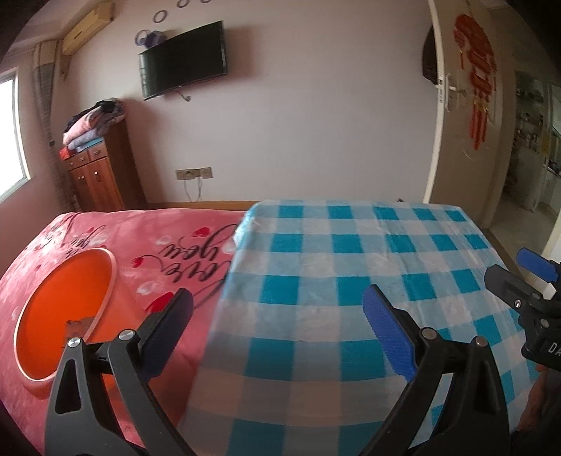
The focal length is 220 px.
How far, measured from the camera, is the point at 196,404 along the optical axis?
172 millimetres

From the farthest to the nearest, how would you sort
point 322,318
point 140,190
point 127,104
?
point 140,190 > point 127,104 > point 322,318

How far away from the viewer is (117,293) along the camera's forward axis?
0.16 m

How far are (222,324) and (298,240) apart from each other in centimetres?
21.3

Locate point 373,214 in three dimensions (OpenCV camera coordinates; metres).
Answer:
(0.223, -0.034, 0.463)

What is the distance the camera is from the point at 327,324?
0.26 meters

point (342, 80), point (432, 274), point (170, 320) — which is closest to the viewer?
point (170, 320)

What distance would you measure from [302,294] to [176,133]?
1.64m

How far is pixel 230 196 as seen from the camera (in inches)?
67.11

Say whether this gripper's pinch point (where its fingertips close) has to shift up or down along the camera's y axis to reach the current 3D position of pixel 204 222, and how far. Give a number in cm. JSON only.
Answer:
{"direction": "up", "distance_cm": 5.8}

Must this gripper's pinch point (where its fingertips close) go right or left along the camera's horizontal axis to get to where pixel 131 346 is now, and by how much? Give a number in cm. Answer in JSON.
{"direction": "left", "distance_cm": 5.5}

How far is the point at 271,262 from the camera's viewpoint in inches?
14.34

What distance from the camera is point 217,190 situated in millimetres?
1691

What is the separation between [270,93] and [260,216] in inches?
43.96

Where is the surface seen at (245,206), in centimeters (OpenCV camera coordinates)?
(-25.4, -18.4, 172.7)

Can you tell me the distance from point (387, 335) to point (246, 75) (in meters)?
1.52

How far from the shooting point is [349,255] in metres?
0.36

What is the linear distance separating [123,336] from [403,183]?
1.72 m

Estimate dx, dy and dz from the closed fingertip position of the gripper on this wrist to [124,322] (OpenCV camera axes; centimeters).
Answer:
(-15.0, 5.7, 2.8)

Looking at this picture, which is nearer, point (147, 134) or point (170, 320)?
point (170, 320)

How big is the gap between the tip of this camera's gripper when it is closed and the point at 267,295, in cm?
18.9

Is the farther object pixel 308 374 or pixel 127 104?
pixel 127 104

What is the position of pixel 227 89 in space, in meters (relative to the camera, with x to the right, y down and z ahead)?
(-0.339, -0.945, 1.215)

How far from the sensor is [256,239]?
1.374 feet

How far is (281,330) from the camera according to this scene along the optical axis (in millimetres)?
258

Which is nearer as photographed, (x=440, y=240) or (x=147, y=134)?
(x=440, y=240)

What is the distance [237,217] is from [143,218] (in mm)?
398
